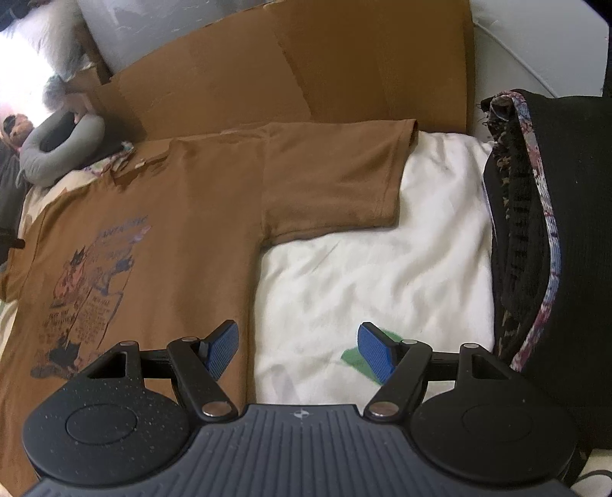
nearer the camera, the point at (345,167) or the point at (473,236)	The point at (473,236)
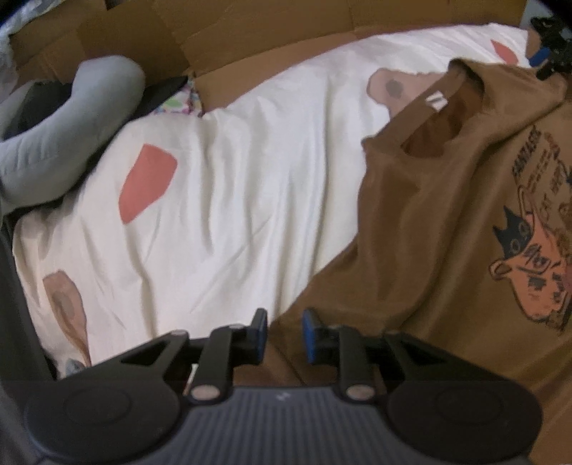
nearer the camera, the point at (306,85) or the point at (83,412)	The point at (83,412)
